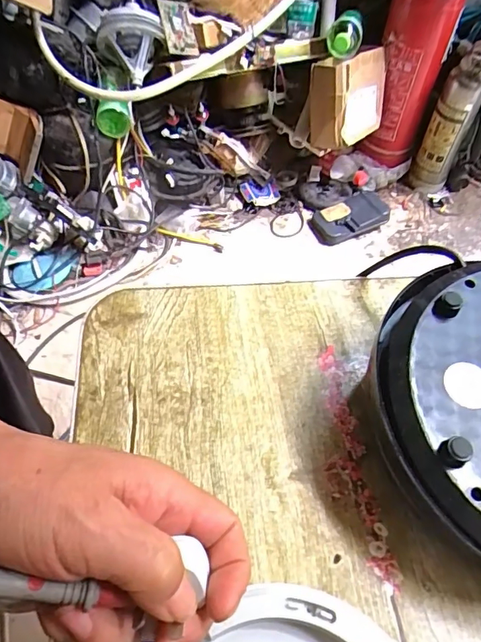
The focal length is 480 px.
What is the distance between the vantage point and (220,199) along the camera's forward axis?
45.33 inches

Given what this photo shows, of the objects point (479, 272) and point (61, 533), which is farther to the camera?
point (479, 272)

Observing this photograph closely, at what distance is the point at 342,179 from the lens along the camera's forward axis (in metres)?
1.213

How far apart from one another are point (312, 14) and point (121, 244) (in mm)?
666

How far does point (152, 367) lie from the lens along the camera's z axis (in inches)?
14.07

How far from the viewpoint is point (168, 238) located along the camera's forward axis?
1097 mm

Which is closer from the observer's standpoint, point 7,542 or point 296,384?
point 7,542

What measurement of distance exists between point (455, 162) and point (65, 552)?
1304 mm

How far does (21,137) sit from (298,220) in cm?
62.1

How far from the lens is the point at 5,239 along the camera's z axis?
38.85 inches

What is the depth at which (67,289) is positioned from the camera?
0.984 m

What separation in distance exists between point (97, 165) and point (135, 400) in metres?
0.833

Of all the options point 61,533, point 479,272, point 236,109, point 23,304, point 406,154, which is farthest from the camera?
point 406,154

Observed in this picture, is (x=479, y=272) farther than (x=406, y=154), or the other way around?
(x=406, y=154)

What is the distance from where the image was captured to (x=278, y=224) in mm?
1162

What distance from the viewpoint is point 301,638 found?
227mm

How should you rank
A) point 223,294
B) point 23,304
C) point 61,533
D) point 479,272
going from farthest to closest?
point 23,304 → point 223,294 → point 479,272 → point 61,533

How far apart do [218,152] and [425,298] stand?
0.890 m

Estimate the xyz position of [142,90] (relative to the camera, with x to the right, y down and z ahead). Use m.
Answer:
(-0.184, -0.434, 0.930)

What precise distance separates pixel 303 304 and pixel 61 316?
2.276 feet

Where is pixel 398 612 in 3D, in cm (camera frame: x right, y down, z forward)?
(9.0, 16.6, 26.2)

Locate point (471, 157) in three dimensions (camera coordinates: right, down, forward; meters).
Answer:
(0.589, -0.415, 1.221)

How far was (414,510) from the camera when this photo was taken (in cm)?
29.5
